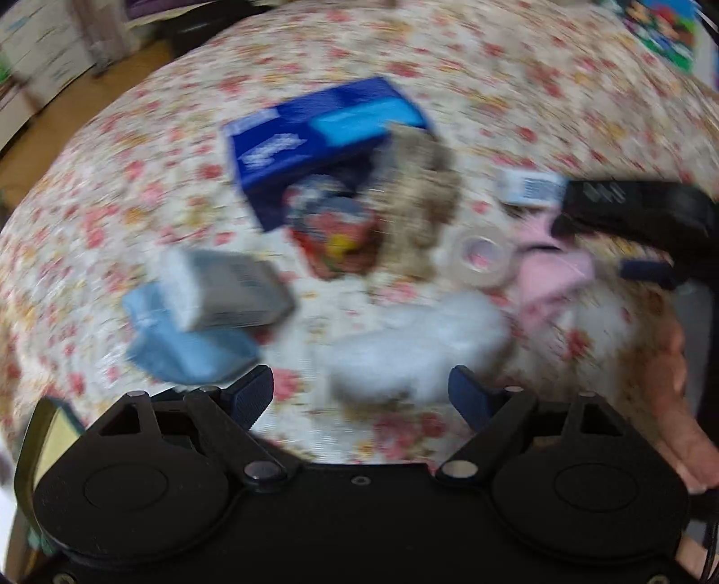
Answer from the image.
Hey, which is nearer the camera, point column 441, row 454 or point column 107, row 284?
Point column 441, row 454
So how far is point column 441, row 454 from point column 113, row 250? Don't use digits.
Thirty-two centimetres
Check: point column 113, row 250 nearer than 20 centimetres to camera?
No
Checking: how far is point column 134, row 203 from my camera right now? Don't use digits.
Twenty-seven centimetres
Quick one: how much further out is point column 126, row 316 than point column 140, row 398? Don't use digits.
Fifteen centimetres
